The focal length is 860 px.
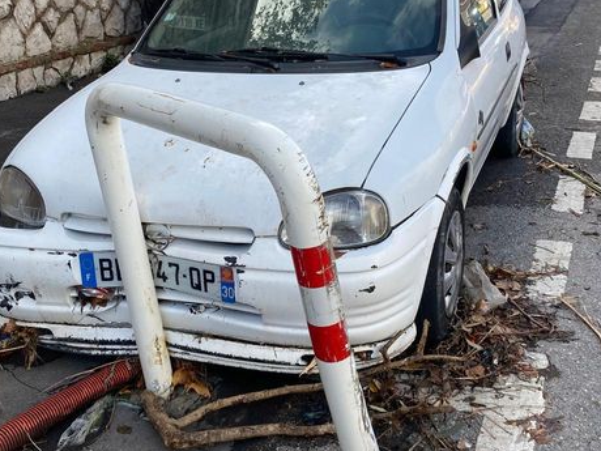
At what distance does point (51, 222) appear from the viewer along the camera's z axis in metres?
3.25

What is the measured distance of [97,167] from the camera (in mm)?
2871

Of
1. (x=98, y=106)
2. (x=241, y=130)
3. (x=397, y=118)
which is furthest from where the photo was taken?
(x=397, y=118)

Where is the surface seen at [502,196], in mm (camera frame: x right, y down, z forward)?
(1266, -181, 5409)

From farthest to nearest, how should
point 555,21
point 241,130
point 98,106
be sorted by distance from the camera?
point 555,21, point 98,106, point 241,130

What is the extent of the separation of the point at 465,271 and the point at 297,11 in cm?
148

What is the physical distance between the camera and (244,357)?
3095mm

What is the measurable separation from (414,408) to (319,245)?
1.08 metres

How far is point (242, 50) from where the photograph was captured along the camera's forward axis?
4032 mm

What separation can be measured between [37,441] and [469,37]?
8.73ft

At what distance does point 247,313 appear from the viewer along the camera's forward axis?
120 inches

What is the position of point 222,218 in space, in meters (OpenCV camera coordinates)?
(-0.27, -0.02, 2.97)

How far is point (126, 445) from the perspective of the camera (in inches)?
121

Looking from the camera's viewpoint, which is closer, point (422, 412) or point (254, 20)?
point (422, 412)

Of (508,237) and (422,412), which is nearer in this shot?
(422,412)

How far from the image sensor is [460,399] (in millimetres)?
3237

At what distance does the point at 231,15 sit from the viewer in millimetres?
4254

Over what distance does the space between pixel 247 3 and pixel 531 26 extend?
9.37 metres

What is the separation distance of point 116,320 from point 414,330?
1.12 m

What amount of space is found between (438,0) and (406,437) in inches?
83.9

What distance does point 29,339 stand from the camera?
344 cm

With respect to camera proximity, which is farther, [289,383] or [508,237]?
[508,237]

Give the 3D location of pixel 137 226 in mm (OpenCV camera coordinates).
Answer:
(-556, 5, 2925)
